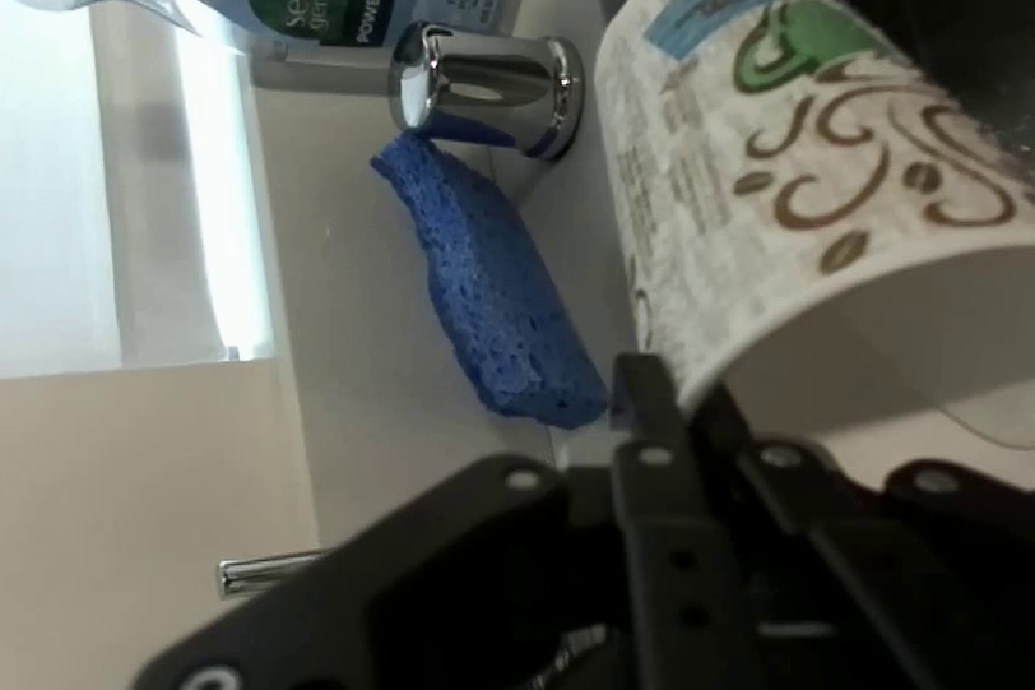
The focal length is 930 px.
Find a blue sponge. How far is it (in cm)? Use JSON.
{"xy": [527, 364], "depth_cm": 29.8}
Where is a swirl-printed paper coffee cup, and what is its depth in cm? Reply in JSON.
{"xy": [946, 351], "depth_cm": 18.2}
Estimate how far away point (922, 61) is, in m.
0.41
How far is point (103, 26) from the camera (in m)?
0.45
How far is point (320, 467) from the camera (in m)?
0.34
